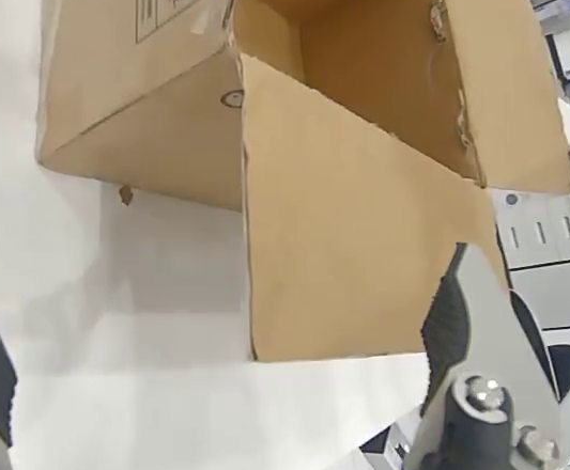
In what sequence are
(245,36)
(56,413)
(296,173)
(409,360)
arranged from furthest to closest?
(409,360)
(245,36)
(56,413)
(296,173)

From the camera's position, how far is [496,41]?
1.617ft

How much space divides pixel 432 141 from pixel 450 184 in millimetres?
111

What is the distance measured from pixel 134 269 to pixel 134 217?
0.037m

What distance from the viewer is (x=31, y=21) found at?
305 mm

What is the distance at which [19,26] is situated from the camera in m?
0.298

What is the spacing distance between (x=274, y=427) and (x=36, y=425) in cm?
21.1

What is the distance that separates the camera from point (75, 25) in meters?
0.278

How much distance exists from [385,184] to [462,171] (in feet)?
0.607

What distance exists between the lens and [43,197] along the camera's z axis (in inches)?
11.39

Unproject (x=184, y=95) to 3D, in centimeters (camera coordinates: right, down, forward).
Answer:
(-4.5, -6.4, 22.8)

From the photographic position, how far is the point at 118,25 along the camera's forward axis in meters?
0.247

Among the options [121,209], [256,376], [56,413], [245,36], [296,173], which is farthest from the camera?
[245,36]

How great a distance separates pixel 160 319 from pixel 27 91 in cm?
17.5

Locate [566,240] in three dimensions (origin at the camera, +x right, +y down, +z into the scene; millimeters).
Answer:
(1529, 31, 3040)

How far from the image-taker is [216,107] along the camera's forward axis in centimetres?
23.7

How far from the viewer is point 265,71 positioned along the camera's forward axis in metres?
0.220

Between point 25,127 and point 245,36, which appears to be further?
point 245,36

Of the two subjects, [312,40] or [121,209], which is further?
[312,40]

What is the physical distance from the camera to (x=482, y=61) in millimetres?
475

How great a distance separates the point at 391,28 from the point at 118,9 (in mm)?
313

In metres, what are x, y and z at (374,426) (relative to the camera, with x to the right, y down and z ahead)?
(0.091, 0.198, 0.549)
